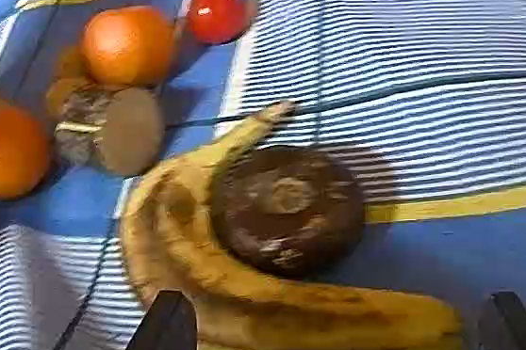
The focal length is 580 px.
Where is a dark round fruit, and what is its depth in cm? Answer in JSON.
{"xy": [287, 209], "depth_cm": 16.6}
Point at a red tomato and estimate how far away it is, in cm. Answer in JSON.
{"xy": [214, 17], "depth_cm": 24.4}
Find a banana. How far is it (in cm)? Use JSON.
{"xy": [282, 336], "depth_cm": 13.8}
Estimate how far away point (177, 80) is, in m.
0.248
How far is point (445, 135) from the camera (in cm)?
19.2
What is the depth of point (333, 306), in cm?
14.3
